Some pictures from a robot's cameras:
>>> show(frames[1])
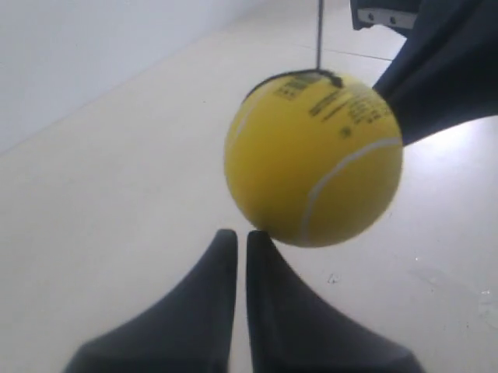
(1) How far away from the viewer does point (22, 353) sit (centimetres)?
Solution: 32 cm
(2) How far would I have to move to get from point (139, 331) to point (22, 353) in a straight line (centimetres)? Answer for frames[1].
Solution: 34 cm
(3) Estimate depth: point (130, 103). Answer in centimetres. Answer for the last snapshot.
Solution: 65 cm
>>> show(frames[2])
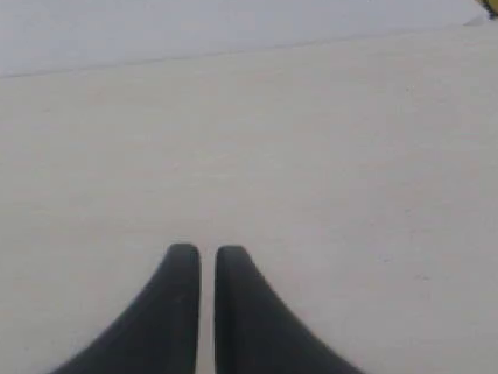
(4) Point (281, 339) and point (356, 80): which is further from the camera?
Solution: point (356, 80)
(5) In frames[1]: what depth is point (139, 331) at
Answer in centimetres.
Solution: 6 cm
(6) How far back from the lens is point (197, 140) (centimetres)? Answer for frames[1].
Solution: 55 cm
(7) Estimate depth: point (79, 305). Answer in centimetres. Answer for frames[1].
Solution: 35 cm
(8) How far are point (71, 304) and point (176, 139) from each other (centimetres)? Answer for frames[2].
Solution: 20 cm
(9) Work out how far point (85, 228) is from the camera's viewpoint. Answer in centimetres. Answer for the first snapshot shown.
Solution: 43 cm
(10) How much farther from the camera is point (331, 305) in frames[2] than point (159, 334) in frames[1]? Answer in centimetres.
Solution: 29 cm
